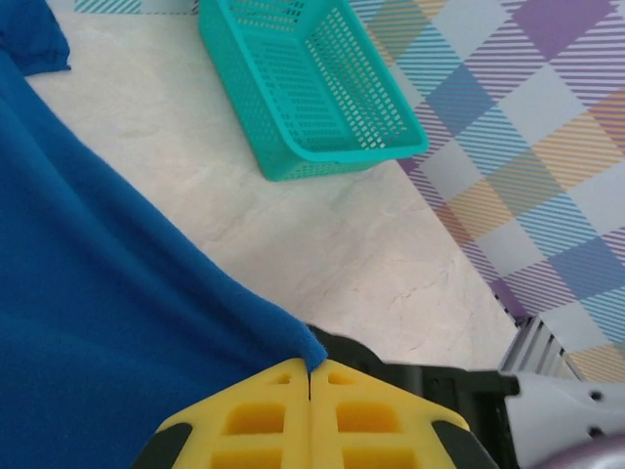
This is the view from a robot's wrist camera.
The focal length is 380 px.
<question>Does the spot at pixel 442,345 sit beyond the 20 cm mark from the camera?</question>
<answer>Yes.</answer>
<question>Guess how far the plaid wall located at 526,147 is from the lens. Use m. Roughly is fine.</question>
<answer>0.61</answer>
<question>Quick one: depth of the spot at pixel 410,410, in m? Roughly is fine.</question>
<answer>0.07</answer>
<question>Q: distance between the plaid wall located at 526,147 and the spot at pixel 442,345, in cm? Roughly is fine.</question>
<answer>34</answer>
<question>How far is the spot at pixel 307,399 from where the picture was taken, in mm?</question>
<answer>71</answer>
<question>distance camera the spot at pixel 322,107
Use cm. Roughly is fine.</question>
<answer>63</answer>
